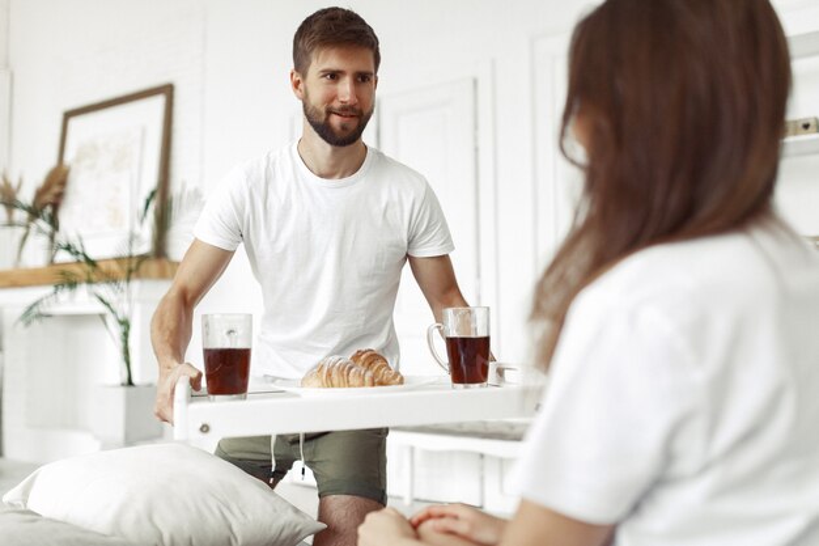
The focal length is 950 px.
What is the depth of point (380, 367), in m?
1.552
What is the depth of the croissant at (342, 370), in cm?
148.4
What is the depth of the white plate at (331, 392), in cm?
139.6
